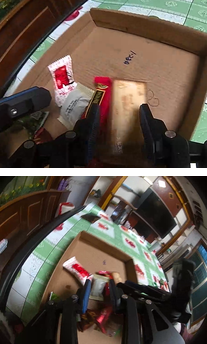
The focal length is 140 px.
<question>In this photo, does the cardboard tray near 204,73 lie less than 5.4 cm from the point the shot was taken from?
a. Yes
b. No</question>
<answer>b.</answer>
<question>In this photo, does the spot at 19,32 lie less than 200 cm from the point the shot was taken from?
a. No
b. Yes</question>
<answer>b.</answer>
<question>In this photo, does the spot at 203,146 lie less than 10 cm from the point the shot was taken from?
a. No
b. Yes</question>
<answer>b.</answer>
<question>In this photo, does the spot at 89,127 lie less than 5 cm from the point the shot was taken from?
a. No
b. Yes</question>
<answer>a.</answer>
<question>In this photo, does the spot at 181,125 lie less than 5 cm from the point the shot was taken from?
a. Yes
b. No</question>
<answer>b.</answer>
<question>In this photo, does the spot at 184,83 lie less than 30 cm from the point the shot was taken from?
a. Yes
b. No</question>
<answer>a.</answer>
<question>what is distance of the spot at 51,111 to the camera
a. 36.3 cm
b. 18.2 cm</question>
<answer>b.</answer>
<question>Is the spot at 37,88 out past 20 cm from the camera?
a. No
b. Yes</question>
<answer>a.</answer>
